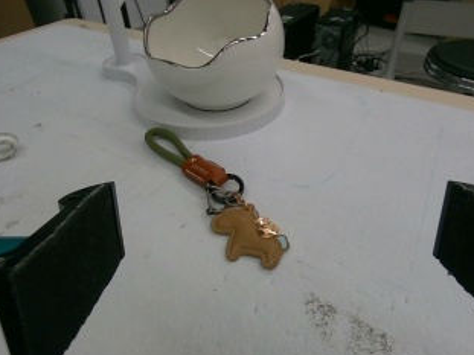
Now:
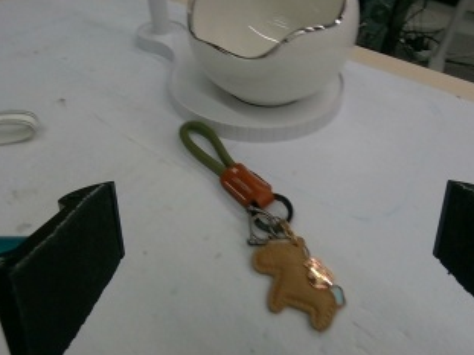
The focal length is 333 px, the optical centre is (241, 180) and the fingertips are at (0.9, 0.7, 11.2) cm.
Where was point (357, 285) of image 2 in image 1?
[299, 234]
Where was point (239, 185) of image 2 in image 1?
[197, 170]
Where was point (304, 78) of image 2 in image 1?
[245, 81]
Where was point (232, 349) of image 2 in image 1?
[198, 291]
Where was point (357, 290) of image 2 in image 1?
[299, 237]
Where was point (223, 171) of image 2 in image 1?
[183, 162]
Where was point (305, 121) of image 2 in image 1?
[252, 118]
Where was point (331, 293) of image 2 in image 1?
[277, 240]
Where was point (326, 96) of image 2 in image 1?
[269, 97]
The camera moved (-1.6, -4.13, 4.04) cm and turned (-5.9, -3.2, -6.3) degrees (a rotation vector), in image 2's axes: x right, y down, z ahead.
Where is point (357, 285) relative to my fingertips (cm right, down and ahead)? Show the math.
Match in image 1: (299, 234)
Lens distortion: small
With the camera's turn undone = (299, 234) rotated by (5.9, 3.2, 6.3) degrees = (313, 207)
Parallax in y = 207 - 285 = -78 px
Pixels from centre = 207 - 180 = 27 px
Depth = (focal length * move down - pixels from centre * move ahead) / parallax = (333 * (-4.13) - 27 * 4.04) / (-78) = (-1375.29 - 109.08) / (-78) = -1484.37 / (-78) = 19.0 cm
Right of the camera = (x - centre x) * depth / focal length = (357 - 241) * 19.0 / 333 = 6.6 cm
Down from the camera = (y - centre y) * depth / focal length = (285 - 180) * 19.0 / 333 = 6.0 cm
Offset = (right, down, depth) - fingertips = (6.6, 6.0, 19.0) - (0.9, 0.7, 11.2) = (5.7, 5.3, 7.8) cm
Would closing now pinch that exact spot? no
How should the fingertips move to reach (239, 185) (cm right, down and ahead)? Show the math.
Match in image 1: (197, 170)
Lens distortion: small
With the camera's turn undone = (197, 170) rotated by (5.9, 3.2, 6.3) degrees = (219, 132)
Parallax in y = 132 - 185 = -53 px
Pixels from centre = 132 - 180 = -48 px
Depth = (focal length * move down - pixels from centre * move ahead) / parallax = (333 * (-4.13) - (-48) * 4.04) / (-53) = (-1375.29 - (-193.92)) / (-53) = -1181.37 / (-53) = 22.3 cm
Right of the camera = (x - centre x) * depth / focal length = (239 - 241) * 22.3 / 333 = -0.1 cm
Down from the camera = (y - centre y) * depth / focal length = (185 - 180) * 22.3 / 333 = 0.3 cm
Offset = (right, down, depth) - fingertips = (-0.1, 0.3, 22.3) - (0.9, 0.7, 11.2) = (-1.0, -0.4, 11.1) cm
Would closing now pinch that exact spot? no
